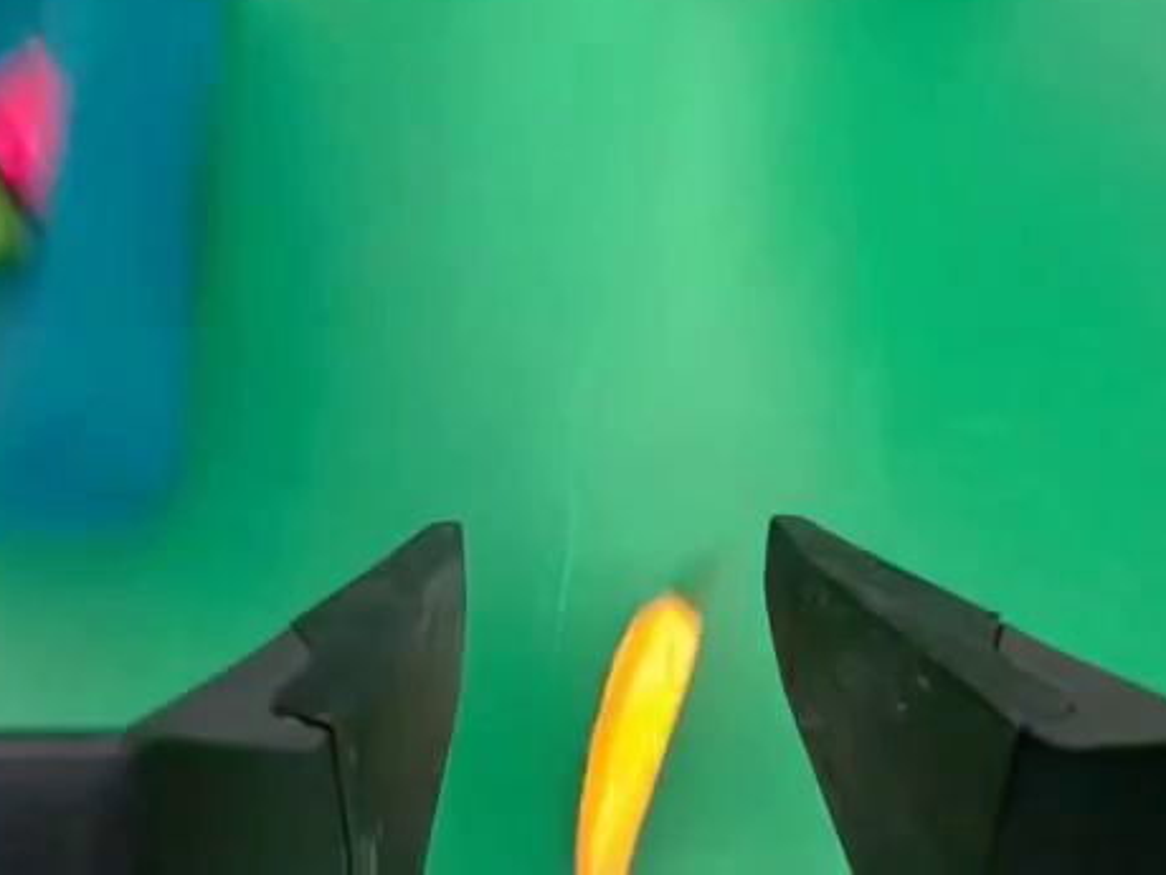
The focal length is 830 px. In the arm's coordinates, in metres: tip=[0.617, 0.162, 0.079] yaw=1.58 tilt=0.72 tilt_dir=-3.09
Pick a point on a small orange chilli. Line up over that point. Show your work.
Small orange chilli: at (640, 721)
Spot straight below the gripper: (588, 617)
Gap right in the image ~ 0.010 m
Gap up in the image ~ -0.020 m
Image right, in the arm's axes = (cos(yaw), sin(yaw)) = (cos(1.58), sin(1.58)) = (-0.009, 1.000)
Image up, in the arm's axes = (-sin(yaw), cos(yaw)) = (-1.000, -0.009)
Move = gap right * image right + gap up * image up = 0.010 * (-0.009, 1.000) + (-0.020) * (-1.000, -0.009) = (0.020, 0.010) m
New position = tip + move = (0.617, 0.162) + (0.020, 0.010) = (0.637, 0.172) m
Distance to move = sqrt(0.020**2 + 0.010**2) = 0.022 m
Lined up before the move (within 0.02 m)? 0.022 >= 0.02, so no
